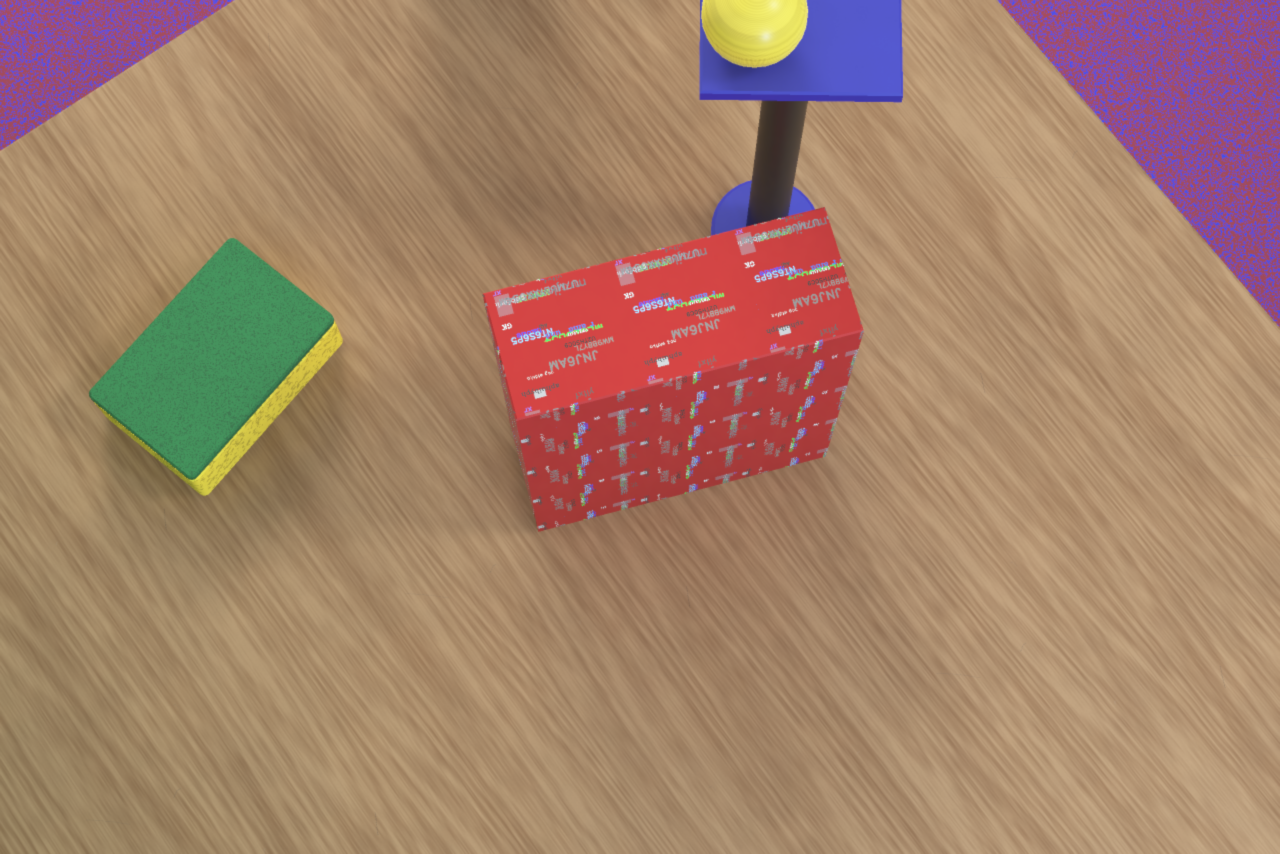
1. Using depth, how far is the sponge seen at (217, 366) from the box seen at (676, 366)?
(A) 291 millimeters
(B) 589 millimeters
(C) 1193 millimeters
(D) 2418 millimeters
(A) 291 millimeters
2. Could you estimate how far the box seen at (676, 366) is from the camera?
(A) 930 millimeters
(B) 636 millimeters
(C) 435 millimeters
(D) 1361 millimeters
(A) 930 millimeters
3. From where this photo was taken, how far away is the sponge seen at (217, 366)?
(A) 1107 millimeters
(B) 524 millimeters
(A) 1107 millimeters
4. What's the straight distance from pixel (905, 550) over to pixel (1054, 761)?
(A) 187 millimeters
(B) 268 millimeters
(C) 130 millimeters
(C) 130 millimeters
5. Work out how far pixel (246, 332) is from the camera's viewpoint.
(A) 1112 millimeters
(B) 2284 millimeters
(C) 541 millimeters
(A) 1112 millimeters
